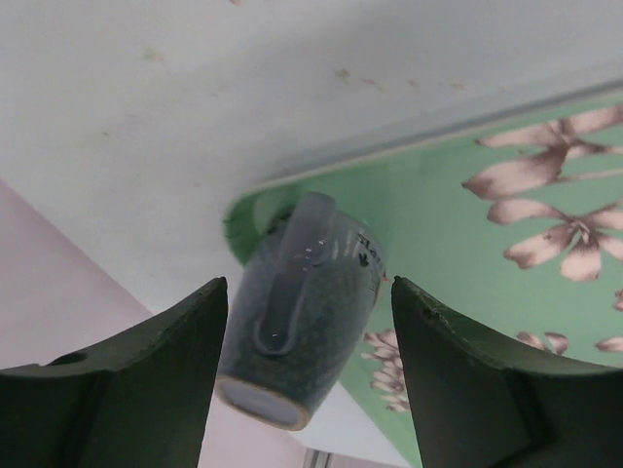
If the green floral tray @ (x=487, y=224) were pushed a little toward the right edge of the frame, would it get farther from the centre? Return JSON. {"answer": "yes"}
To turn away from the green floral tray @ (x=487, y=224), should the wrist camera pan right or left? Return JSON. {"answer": "left"}
